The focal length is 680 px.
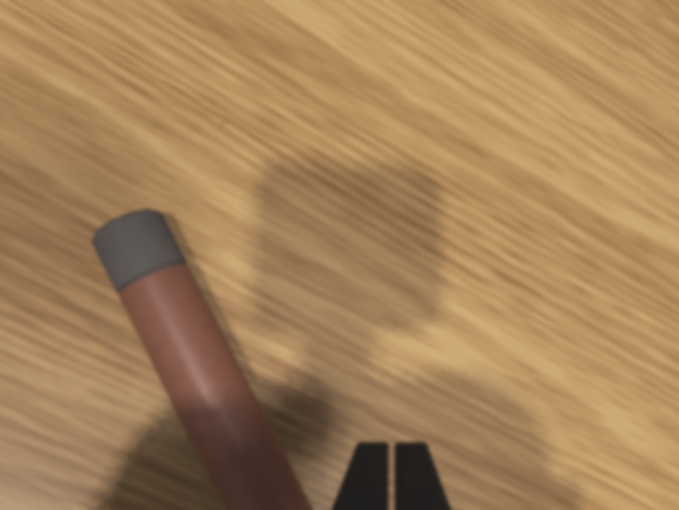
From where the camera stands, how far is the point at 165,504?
0.421 feet

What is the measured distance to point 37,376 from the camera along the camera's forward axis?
0.129 m

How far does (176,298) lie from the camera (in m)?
0.125

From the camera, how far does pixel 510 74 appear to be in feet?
0.573

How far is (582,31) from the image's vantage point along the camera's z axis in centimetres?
18.5

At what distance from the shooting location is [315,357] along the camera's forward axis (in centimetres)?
14.2

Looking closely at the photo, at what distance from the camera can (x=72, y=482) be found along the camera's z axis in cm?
12.6

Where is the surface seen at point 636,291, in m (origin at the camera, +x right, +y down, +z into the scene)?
(0.076, 0.009, 0.167)

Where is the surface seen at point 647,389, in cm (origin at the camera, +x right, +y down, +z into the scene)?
(7.6, 3.3, 16.1)

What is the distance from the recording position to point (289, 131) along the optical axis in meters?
0.154
